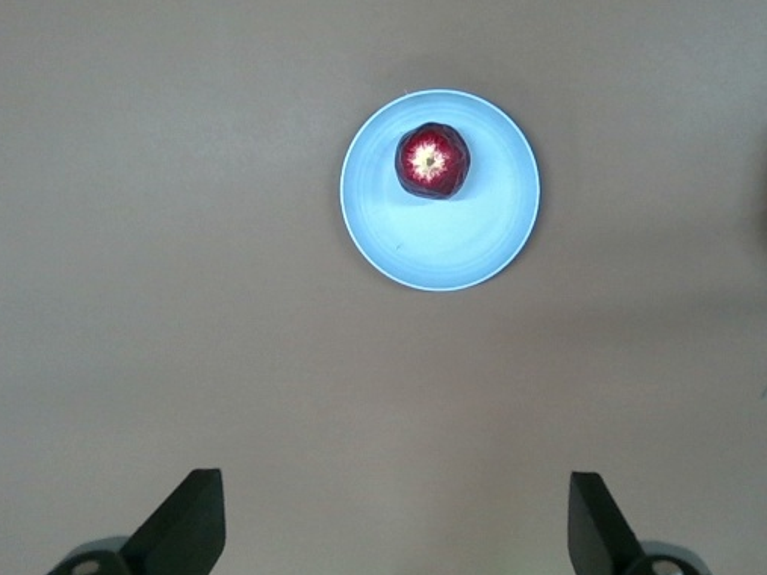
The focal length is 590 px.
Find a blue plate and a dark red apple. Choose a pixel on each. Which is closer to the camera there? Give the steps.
Blue plate: pixel (430, 244), depth ≈ 61.4 cm
Dark red apple: pixel (433, 158), depth ≈ 51.9 cm
Compare the depths: 51.9 < 61.4
Answer: dark red apple
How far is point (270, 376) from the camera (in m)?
0.657
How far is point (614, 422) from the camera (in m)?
0.650
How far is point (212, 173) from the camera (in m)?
0.616
